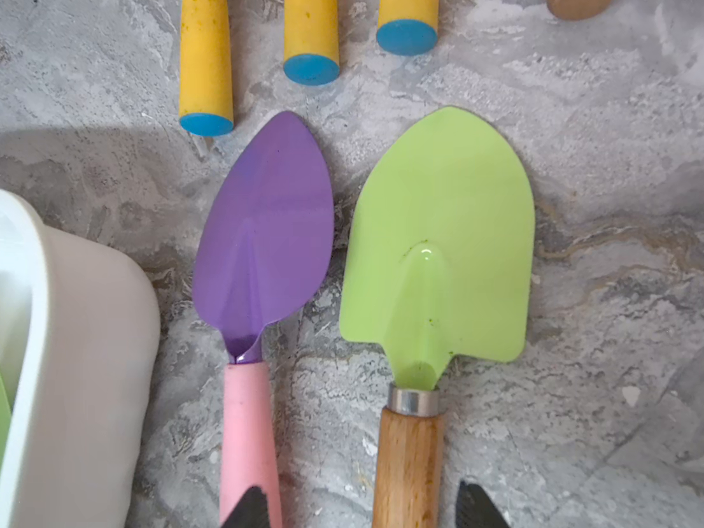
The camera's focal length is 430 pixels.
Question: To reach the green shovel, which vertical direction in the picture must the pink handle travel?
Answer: up

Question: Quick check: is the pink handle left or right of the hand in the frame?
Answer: left

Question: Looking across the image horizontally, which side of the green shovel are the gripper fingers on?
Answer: left

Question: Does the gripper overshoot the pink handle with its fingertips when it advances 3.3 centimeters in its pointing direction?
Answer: no

